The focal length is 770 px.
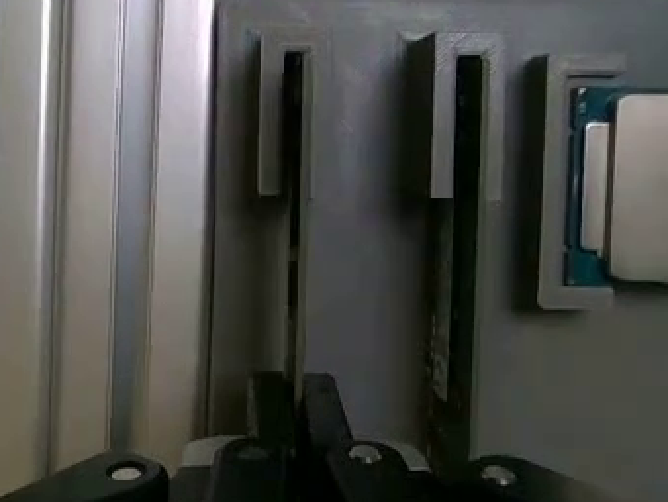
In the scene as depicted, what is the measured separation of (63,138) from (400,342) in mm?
96

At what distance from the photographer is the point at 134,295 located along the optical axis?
0.190m

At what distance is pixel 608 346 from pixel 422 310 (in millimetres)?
46

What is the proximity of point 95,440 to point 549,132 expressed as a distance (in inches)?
5.16

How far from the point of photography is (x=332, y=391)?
14.8 centimetres

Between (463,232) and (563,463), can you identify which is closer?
(463,232)

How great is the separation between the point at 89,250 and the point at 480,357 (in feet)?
0.323

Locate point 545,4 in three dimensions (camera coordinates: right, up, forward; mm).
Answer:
(49, 58, 184)

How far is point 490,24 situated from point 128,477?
0.133m

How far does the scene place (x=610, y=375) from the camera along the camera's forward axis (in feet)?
0.651

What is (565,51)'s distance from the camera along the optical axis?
0.610 feet

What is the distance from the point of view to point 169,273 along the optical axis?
18.8 centimetres

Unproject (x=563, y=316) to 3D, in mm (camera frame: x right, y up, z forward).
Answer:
(54, -15, 195)

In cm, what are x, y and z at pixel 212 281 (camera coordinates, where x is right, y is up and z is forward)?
(-3.0, -0.7, 18.8)

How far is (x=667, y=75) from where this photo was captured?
19.0 cm

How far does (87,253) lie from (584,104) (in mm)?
121

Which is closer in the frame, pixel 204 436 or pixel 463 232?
pixel 463 232

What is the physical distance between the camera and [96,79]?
0.592 ft

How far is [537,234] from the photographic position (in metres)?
0.182

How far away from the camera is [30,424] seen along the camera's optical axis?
189mm

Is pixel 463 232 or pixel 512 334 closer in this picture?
pixel 463 232
